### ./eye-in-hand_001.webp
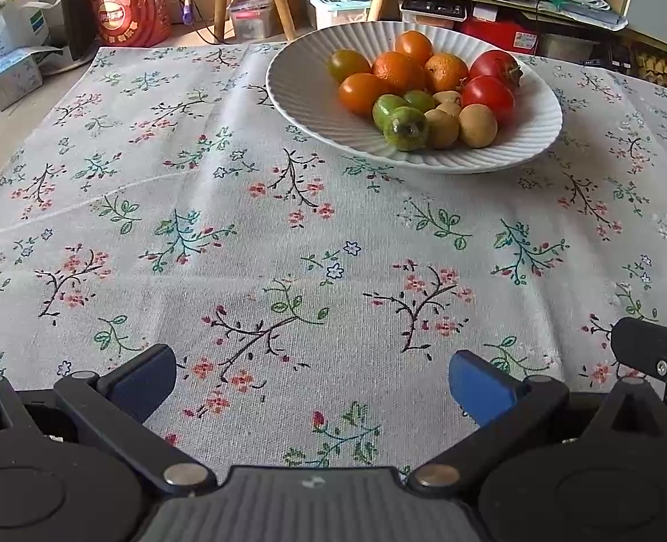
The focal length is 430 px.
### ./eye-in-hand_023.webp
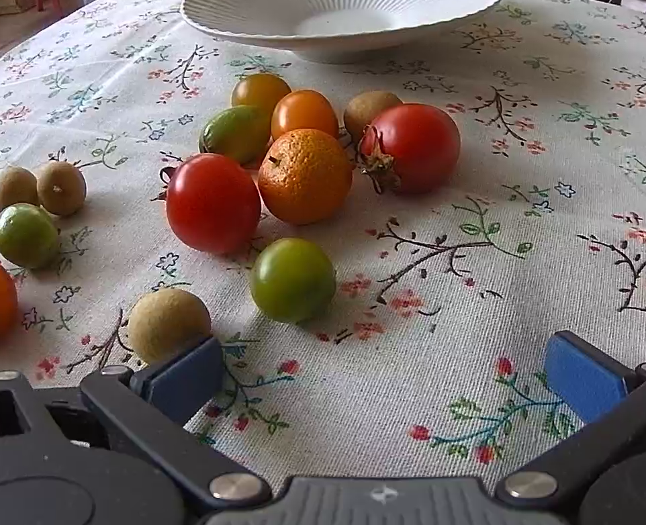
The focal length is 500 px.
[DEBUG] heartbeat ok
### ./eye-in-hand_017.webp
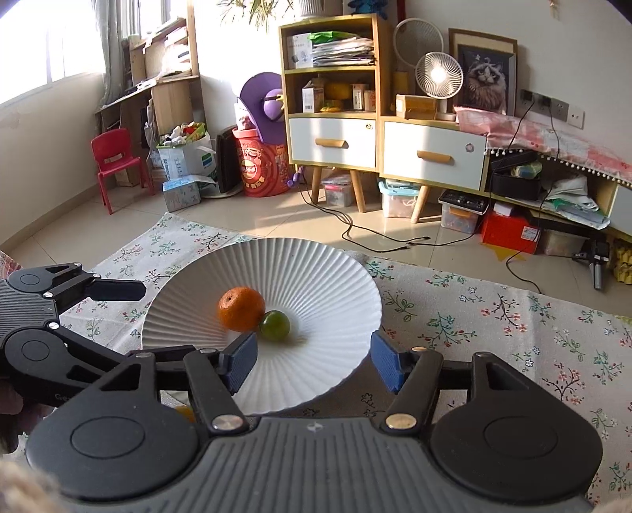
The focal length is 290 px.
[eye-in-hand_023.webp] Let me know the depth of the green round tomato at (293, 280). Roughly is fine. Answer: 152 mm
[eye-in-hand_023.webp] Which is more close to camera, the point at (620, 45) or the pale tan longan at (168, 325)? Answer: the pale tan longan at (168, 325)
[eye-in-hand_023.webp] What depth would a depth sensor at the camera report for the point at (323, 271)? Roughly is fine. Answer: 155 mm
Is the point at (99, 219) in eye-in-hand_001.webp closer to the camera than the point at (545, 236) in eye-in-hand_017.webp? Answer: yes
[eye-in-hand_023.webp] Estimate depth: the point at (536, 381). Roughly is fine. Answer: 135 mm
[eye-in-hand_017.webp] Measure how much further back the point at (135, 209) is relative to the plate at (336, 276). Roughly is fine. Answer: 1186 mm
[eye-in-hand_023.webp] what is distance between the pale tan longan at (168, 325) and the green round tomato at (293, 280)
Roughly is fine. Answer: 41 mm
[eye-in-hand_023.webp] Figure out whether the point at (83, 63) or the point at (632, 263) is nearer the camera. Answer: the point at (632, 263)
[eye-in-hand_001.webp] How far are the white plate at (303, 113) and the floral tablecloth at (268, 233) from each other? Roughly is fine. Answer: 78 mm
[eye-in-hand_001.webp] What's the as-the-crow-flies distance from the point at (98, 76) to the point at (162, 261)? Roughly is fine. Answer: 282 mm
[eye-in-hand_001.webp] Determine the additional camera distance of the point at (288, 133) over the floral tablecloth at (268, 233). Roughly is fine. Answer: 44 mm
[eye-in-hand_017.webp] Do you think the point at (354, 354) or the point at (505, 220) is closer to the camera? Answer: the point at (354, 354)
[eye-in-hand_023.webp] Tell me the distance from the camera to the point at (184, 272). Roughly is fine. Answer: 185 mm
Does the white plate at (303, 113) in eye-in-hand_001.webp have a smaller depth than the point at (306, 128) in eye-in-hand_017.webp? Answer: yes
